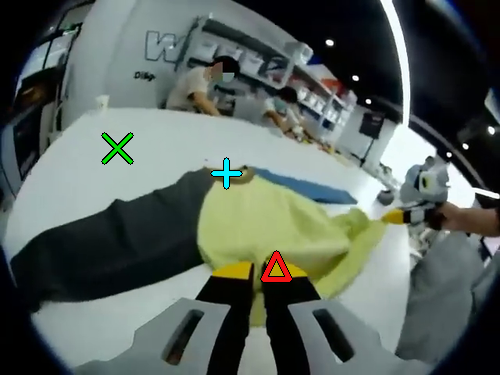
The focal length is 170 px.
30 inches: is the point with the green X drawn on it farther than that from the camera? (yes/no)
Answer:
No.
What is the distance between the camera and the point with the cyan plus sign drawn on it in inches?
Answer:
Approximately 14.7 inches.
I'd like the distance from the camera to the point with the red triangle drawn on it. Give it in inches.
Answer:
Approximately 3.8 inches.
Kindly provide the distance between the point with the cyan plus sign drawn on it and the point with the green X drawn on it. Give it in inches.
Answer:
Approximately 11.3 inches.
